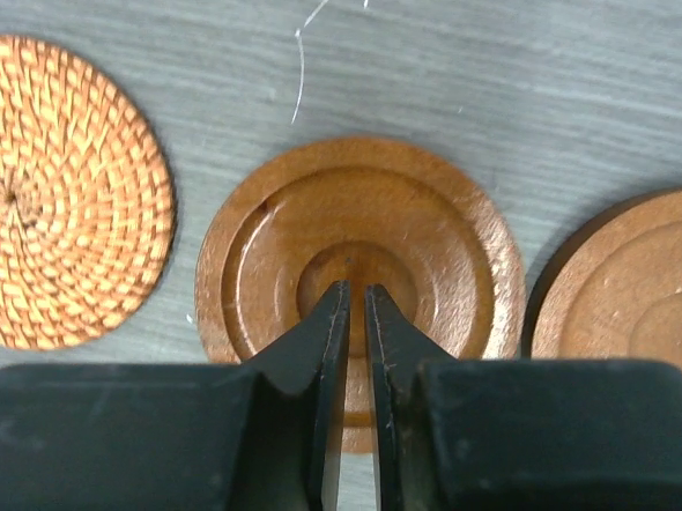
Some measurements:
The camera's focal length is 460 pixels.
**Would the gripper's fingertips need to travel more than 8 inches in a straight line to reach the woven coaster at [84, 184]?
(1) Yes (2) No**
2

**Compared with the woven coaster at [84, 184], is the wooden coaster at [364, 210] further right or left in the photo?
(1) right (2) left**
1

